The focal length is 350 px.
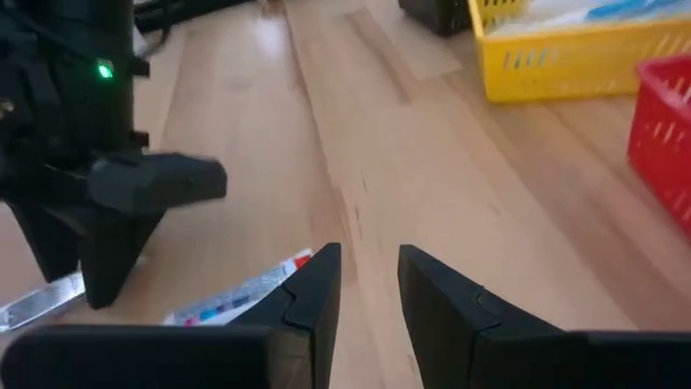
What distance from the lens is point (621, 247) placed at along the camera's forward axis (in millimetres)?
173

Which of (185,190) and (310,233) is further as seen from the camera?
(310,233)

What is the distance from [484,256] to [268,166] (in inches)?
6.35

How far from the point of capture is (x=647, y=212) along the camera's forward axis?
0.183m

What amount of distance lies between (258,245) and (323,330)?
0.156 meters

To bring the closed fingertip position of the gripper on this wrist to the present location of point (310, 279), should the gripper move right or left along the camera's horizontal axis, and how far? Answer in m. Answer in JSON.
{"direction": "left", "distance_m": 0.018}

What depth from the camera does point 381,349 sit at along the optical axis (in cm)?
16.5

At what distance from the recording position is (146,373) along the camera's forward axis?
34 mm

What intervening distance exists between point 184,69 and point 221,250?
0.887ft

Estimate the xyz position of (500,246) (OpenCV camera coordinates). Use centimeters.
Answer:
(8.4, 2.6, 18.6)

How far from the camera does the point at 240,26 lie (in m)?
0.444

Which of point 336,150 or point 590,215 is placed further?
point 336,150

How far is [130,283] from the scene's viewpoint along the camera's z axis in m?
0.217

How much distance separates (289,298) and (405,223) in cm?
14.7

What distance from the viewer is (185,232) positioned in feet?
0.774

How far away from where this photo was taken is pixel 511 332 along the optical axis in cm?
5.8

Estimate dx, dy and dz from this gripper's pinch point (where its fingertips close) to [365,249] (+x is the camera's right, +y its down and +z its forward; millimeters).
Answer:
(2, 11, 92)

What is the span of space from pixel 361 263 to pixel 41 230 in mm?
190

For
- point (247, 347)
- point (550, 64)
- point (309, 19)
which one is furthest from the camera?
point (309, 19)

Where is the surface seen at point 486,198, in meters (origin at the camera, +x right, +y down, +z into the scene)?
(0.085, 0.001, 0.208)

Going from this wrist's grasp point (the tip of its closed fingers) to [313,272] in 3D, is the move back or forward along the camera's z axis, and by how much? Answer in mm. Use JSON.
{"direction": "back", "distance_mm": 28}

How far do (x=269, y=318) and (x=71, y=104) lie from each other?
17.6cm

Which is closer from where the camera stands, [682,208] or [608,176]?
[682,208]

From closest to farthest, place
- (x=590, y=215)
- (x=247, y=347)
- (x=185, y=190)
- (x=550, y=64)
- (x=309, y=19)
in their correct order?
(x=247, y=347), (x=185, y=190), (x=590, y=215), (x=550, y=64), (x=309, y=19)

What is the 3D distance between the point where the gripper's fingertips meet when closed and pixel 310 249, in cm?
10.4

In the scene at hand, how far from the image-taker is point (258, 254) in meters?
0.213

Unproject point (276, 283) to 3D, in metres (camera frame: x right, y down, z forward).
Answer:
(-0.034, 0.045, 0.184)
